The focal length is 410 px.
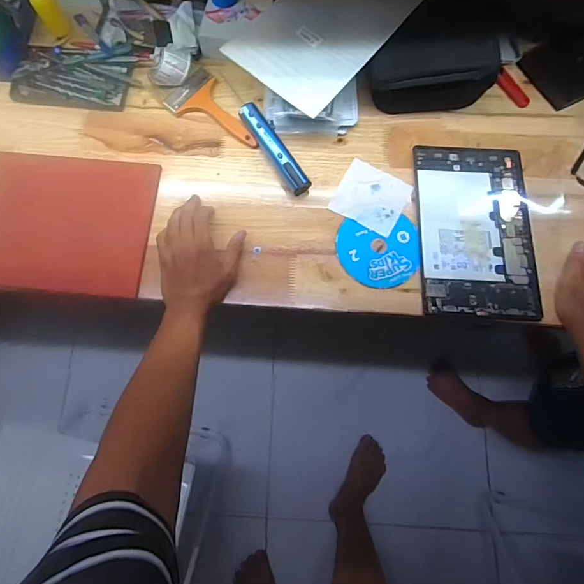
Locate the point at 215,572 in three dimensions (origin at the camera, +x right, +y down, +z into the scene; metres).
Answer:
(-0.212, 0.718, 1.164)

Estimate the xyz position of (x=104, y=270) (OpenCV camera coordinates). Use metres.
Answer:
(-0.256, -0.033, 0.532)

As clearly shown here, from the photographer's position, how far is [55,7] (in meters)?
0.543

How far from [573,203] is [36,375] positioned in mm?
1296

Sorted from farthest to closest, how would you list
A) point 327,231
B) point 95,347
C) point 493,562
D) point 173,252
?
1. point 95,347
2. point 493,562
3. point 327,231
4. point 173,252

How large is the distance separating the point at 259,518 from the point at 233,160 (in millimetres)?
945

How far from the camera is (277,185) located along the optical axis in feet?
1.880

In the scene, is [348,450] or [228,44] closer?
[228,44]

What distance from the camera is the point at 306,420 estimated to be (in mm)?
1205

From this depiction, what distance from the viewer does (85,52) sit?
0.555 m

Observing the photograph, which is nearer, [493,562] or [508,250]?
[508,250]

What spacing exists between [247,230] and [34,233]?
295 mm

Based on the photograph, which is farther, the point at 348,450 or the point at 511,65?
the point at 348,450

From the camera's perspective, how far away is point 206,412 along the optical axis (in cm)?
115.8

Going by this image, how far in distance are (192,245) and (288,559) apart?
2.908 feet

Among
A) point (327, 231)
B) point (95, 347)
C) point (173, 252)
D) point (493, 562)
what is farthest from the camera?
point (95, 347)

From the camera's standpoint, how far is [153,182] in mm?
554

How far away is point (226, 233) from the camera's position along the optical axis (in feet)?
1.795

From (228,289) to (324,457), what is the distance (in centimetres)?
80.5

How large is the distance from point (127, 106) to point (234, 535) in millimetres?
1046

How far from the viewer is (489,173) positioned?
0.589 metres

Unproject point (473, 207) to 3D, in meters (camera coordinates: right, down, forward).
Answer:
(0.249, -0.124, 0.574)

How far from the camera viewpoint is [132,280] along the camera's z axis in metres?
0.534
